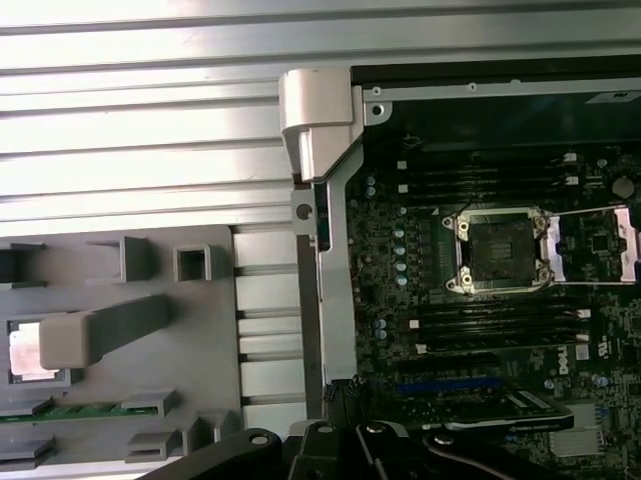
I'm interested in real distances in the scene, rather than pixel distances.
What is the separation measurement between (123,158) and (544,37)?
415 millimetres

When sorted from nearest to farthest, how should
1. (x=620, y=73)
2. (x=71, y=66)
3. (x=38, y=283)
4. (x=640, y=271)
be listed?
(x=620, y=73) → (x=640, y=271) → (x=38, y=283) → (x=71, y=66)

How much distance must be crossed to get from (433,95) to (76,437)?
1.326ft

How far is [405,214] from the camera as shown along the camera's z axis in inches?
13.81

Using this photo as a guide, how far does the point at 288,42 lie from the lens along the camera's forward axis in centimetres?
37.2

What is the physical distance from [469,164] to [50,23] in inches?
16.22

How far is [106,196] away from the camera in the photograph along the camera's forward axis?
368 millimetres

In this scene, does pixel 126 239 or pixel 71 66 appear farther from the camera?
pixel 71 66

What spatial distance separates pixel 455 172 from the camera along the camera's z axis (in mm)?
352

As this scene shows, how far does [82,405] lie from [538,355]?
40.9cm

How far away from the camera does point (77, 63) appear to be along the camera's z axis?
0.371 meters

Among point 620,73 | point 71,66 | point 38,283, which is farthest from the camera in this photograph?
point 71,66

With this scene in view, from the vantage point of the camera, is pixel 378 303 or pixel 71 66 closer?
pixel 378 303

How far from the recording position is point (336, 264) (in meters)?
0.212

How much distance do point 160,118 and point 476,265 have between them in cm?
31.8

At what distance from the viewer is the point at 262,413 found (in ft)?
1.191

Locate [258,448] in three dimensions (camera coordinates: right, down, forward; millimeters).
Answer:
(-15, 50, 97)

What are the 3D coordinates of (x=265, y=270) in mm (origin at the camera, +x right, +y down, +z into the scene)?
(-49, 23, 369)

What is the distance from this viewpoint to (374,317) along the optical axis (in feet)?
1.140

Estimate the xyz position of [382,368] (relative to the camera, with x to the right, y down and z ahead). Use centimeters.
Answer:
(5.5, 10.8, 34.7)

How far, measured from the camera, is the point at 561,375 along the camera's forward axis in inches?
13.77

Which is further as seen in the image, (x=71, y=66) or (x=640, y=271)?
(x=71, y=66)

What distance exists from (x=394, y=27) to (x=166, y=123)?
233 mm
